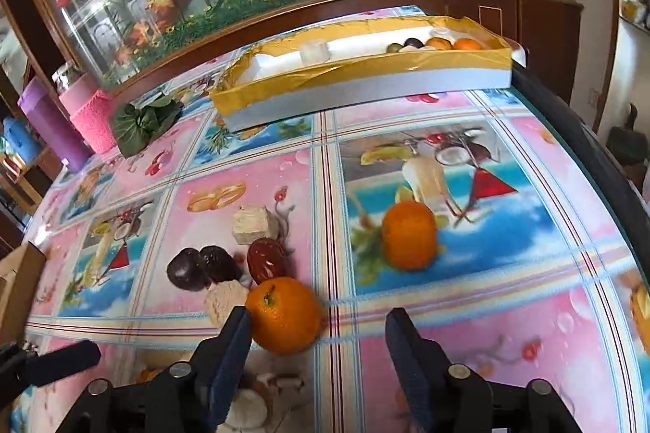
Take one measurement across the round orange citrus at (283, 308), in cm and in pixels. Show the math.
Actual size ~ 3.4 cm
Opposite edges: (276, 277), (294, 352)
Apparent size = sqrt((294 - 276)**2 + (352 - 277)**2) = 77 px
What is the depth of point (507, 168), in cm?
16.3
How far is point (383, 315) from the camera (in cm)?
13.3
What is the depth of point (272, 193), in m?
0.20
